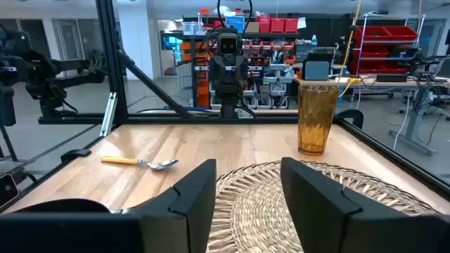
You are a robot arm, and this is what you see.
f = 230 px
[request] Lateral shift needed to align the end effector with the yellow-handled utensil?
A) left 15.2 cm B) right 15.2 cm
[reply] A
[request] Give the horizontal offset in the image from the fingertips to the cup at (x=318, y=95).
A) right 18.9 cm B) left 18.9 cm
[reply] A
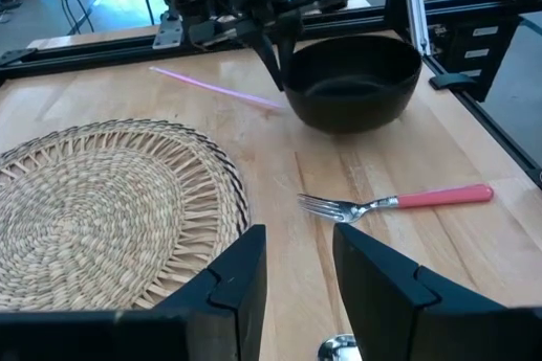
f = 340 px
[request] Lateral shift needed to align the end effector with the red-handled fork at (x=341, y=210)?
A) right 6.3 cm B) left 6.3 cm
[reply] A
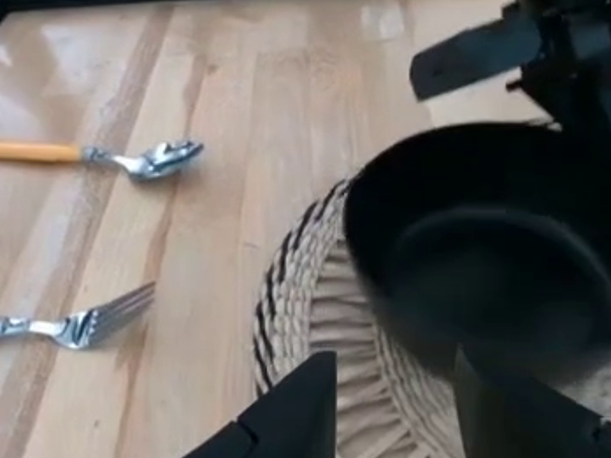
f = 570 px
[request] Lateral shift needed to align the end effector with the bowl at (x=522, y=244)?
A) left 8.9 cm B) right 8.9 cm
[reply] B
